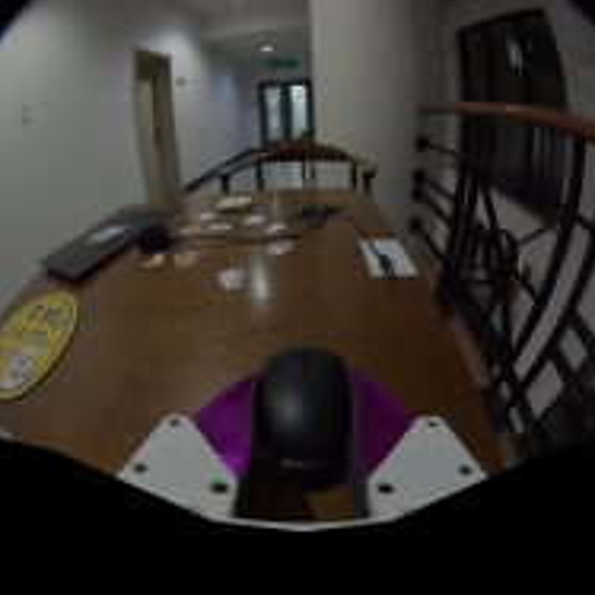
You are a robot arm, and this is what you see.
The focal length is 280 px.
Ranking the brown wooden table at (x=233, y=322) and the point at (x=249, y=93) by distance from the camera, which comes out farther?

The point at (x=249, y=93).

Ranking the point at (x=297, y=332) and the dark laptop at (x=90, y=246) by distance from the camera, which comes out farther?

The dark laptop at (x=90, y=246).

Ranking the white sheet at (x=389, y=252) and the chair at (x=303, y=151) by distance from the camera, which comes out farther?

The chair.

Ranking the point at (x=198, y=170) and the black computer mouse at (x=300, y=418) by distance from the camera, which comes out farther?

The point at (x=198, y=170).

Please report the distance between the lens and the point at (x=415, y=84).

100.9 centimeters.

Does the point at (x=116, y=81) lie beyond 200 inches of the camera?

No.

